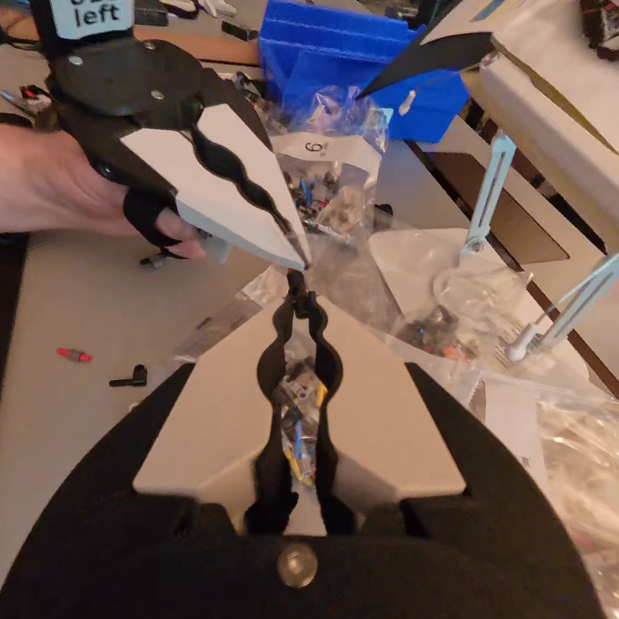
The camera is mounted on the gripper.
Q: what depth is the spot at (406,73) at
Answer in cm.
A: Maybe 38.7 cm.
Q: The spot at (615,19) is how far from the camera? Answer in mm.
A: Roughly 223 mm from the viewpoint.
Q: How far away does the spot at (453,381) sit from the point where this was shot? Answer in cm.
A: Maybe 24.2 cm.
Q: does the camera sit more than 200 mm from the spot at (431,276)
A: yes
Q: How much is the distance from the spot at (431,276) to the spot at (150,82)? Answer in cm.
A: About 30.3 cm.
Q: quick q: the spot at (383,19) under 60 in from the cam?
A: yes
